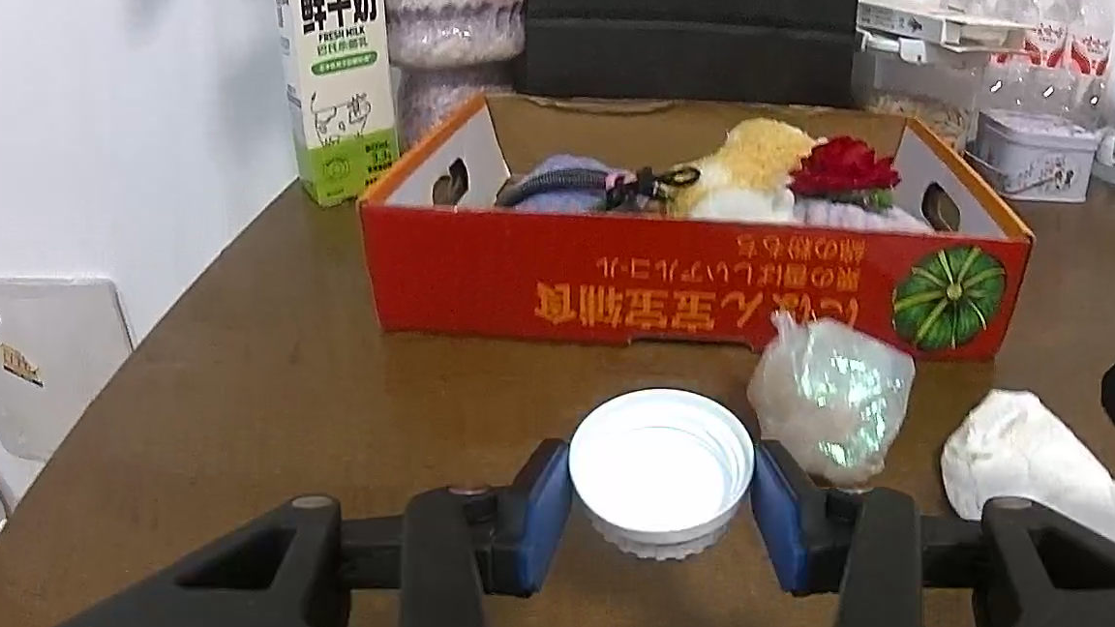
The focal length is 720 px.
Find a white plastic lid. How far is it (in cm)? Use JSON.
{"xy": [661, 469], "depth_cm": 14.6}
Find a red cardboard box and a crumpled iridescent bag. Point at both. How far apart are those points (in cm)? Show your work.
Red cardboard box: at (688, 288), depth ≈ 32.9 cm
Crumpled iridescent bag: at (828, 401), depth ≈ 23.8 cm
Gap in the image plane ≈ 5.8 cm
Depth gap = 32.9 - 23.8 = 9.1 cm
Total distance = sqrt(gap in the image plane^2 + depth gap^2) = sqrt(5.8^2 + 9.1^2) = 10.8 cm
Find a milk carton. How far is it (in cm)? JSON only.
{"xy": [334, 62], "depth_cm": 46.2}
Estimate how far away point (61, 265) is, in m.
0.678
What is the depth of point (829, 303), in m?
0.330
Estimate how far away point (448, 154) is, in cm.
43.4
